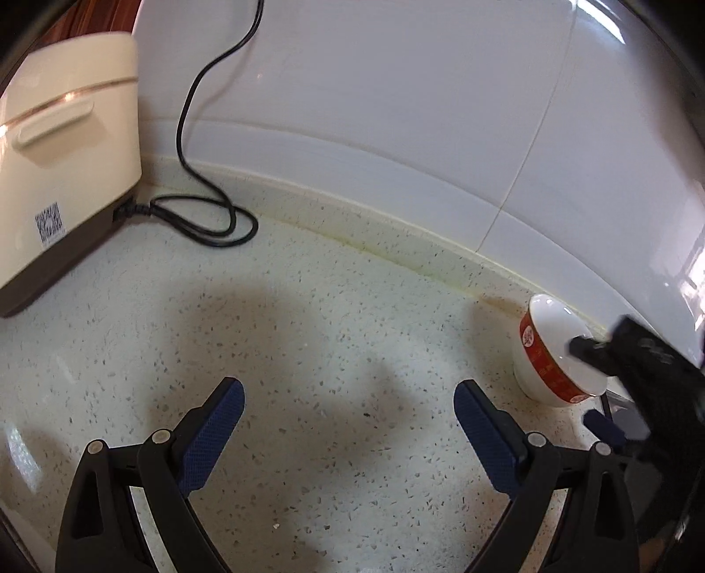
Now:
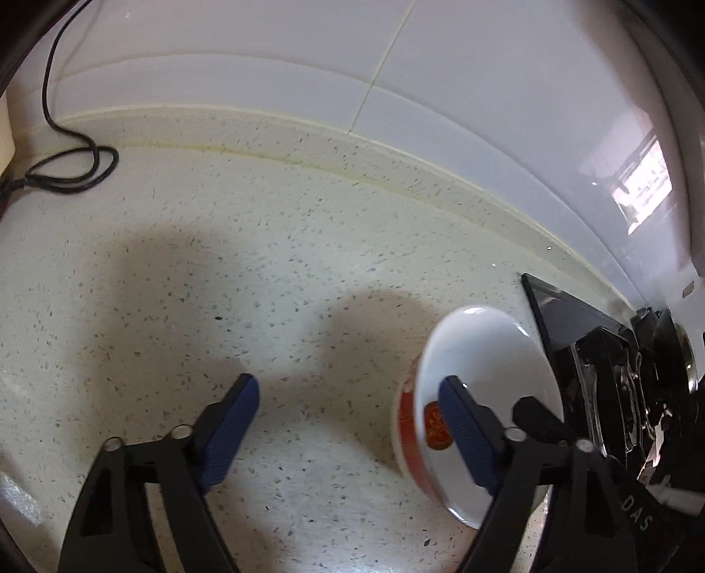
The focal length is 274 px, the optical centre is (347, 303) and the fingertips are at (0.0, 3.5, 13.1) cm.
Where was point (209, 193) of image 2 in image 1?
[344, 284]
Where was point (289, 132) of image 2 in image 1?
[426, 245]
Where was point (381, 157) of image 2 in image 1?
[501, 279]
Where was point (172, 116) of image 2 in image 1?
[317, 201]
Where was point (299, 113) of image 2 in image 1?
[436, 228]
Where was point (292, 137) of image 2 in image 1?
[429, 250]
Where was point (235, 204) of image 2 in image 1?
[366, 299]
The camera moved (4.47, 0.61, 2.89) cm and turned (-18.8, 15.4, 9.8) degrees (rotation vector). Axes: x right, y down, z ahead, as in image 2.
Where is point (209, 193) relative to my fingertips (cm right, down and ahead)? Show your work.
Same point in image 1: (344, 284)
Lens distortion: too large to triangulate
Depth by eye ~ 17.6 cm
Right of the camera ~ -10.5 cm
Down from the camera ~ -8.4 cm
Offset = (right, down, depth) - fingertips = (-10.5, -8.4, 17.6) - (0.0, 3.5, 13.1) = (-10.5, -11.9, 4.5) cm
Between the fingers? no
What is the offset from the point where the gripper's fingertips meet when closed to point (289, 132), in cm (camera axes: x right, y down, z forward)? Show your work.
Same point in image 1: (426, 245)
Lens distortion: too large to triangulate
Depth by eye ~ 20.4 cm
Right of the camera ~ -5.2 cm
Down from the camera ~ -15.2 cm
Offset = (right, down, depth) - fingertips = (-5.2, -15.2, 20.4) - (0.0, 3.5, 13.1) = (-5.2, -18.7, 7.3) cm
Between the fingers? no
